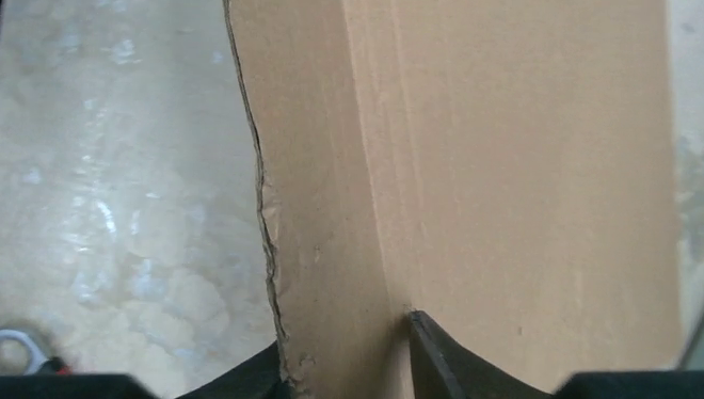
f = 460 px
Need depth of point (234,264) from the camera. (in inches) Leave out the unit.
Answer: 10
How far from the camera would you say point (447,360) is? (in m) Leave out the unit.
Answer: 0.09
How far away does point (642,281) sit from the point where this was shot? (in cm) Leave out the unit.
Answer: 29
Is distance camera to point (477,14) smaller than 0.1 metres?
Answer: no
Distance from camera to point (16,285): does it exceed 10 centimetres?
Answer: yes
